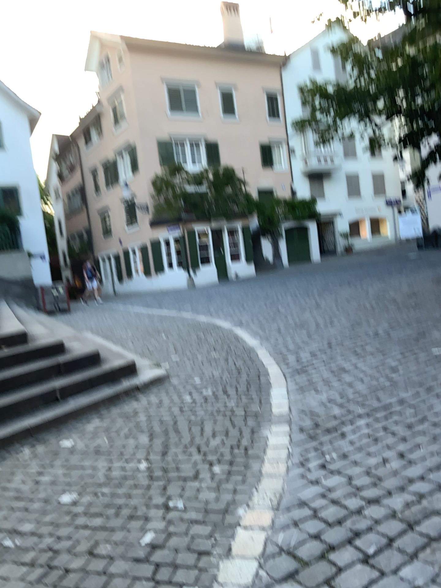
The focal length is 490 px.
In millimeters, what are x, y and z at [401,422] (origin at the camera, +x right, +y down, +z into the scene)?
(1226, 907, 3299)

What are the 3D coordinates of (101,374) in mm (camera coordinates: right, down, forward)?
(-1193, 875, 4949)

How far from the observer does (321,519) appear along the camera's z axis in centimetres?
229

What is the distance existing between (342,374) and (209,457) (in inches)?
78.2

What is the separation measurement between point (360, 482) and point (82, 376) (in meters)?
3.08

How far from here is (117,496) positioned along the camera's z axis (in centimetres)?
271

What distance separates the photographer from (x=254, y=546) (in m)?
2.14

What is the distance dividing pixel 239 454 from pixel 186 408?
1.06 m

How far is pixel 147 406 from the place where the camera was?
13.9 ft

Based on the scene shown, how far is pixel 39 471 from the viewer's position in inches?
124

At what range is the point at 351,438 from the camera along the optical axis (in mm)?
3141

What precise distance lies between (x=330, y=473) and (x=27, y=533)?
5.27 ft

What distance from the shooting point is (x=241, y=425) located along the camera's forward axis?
3.63 metres

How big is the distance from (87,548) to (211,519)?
586mm

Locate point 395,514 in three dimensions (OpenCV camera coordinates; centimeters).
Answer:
(80, 103, 224)

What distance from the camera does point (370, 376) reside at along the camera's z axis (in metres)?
4.47

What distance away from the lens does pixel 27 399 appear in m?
4.21
